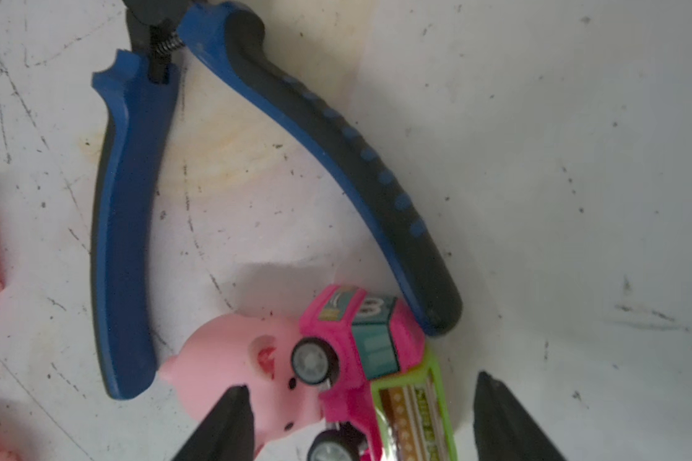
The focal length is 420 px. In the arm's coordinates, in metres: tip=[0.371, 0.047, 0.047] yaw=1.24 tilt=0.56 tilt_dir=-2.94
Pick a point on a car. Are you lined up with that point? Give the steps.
Car: pixel (376, 398)
Where the gripper would land: (370, 392)
Offset right in the image ≈ 0.001 m
Offset up in the image ≈ -0.001 m
Image right, in the arm's axes = (cos(yaw), sin(yaw)) = (cos(1.24), sin(1.24)) = (0.325, 0.946)
Image up, in the arm's axes = (-sin(yaw), cos(yaw)) = (-0.946, 0.325)
Move = offset right × image right + offset up × image up = 0.001 × (0.325, 0.946) + (-0.001) × (-0.946, 0.325) = (0.001, 0.001) m
Goal = tip + move = (0.371, 0.047) + (0.001, 0.001) = (0.372, 0.048) m
Distance to move = √(0.001² + 0.001²) = 0.001 m
Lined up (within 0.02 m)? 0.001 < 0.02, so yes
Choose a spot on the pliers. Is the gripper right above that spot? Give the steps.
Pliers: pixel (294, 106)
Where the gripper would land: (370, 392)
Offset right in the image ≈ -0.023 m
Offset up in the image ≈ 0.066 m
Image right, in the arm's axes = (cos(yaw), sin(yaw)) = (cos(1.24), sin(1.24)) = (0.325, 0.946)
Image up, in the arm's axes = (-sin(yaw), cos(yaw)) = (-0.946, 0.325)
Move = offset right × image right + offset up × image up = -0.023 × (0.325, 0.946) + 0.066 × (-0.946, 0.325) = (-0.070, 0.000) m
Goal = tip + move = (0.371, 0.047) + (-0.070, 0.000) = (0.301, 0.047) m
Distance to move = √((-0.070)² + 0.000²) = 0.070 m
Lined up (within 0.02 m)? 0.070 ≥ 0.02, so no
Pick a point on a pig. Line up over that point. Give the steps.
Pig: pixel (241, 371)
Where the gripper would land: (370, 392)
Offset right in the image ≈ -0.037 m
Offset up in the image ≈ -0.001 m
Image right, in the arm's axes = (cos(yaw), sin(yaw)) = (cos(1.24), sin(1.24)) = (0.325, 0.946)
Image up, in the arm's axes = (-sin(yaw), cos(yaw)) = (-0.946, 0.325)
Move = offset right × image right + offset up × image up = -0.037 × (0.325, 0.946) + (-0.001) × (-0.946, 0.325) = (-0.011, -0.035) m
Goal = tip + move = (0.371, 0.047) + (-0.011, -0.035) = (0.360, 0.012) m
Distance to move = √((-0.011)² + (-0.035)²) = 0.037 m
Lined up before the move (within 0.02 m)? 0.037 ≥ 0.02, so no
